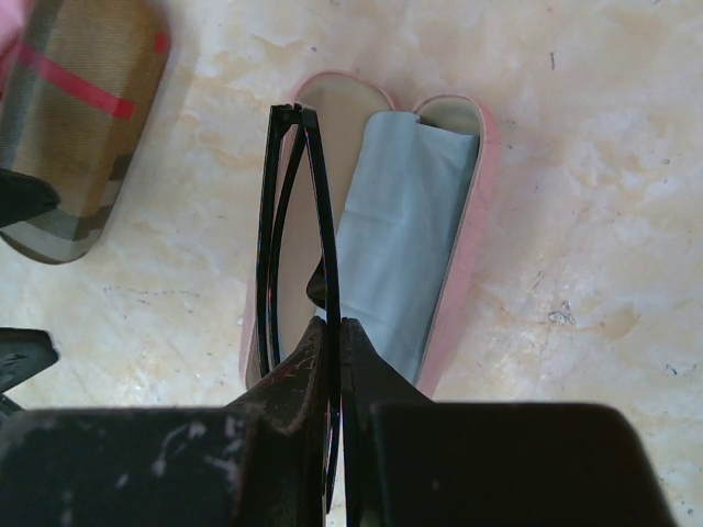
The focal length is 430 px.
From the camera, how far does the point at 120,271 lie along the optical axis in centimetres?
26.7

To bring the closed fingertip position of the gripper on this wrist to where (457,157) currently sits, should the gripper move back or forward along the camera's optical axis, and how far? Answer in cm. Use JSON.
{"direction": "forward", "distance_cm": 2.0}

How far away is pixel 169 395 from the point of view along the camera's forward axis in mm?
279

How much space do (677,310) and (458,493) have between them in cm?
22.2

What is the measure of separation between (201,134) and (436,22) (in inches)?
5.25

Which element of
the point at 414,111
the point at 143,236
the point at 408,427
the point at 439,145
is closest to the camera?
the point at 408,427

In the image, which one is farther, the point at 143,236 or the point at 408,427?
the point at 143,236

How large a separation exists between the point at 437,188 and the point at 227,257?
130 mm

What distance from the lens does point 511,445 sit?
0.106 ft

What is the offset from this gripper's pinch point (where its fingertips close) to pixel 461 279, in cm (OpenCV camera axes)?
(4.8, -1.5, 2.2)

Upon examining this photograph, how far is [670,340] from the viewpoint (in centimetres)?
20.2

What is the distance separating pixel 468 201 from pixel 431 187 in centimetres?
2.6

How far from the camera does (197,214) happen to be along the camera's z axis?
0.246 metres

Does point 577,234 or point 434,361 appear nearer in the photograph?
point 434,361

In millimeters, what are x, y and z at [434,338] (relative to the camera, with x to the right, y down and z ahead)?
(34, 29, 175)

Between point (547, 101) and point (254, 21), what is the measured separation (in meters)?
0.148

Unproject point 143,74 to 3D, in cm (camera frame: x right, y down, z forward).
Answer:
(-10.4, -9.7, 21.3)

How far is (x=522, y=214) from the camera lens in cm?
20.6

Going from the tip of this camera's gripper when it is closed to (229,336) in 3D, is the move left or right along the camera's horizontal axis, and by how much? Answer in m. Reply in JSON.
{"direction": "left", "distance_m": 0.070}

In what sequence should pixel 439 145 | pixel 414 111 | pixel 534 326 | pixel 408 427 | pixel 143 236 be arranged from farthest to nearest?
1. pixel 143 236
2. pixel 534 326
3. pixel 414 111
4. pixel 439 145
5. pixel 408 427

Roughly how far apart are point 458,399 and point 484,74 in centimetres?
16.5

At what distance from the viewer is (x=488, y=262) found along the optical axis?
21.4cm

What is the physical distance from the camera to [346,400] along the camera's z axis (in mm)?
80

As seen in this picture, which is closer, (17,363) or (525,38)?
(17,363)

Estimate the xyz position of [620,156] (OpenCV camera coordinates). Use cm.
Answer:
(12.0, -5.0, 19.1)

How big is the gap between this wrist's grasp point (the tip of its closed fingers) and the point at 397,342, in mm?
64

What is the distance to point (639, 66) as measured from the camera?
7.16 inches
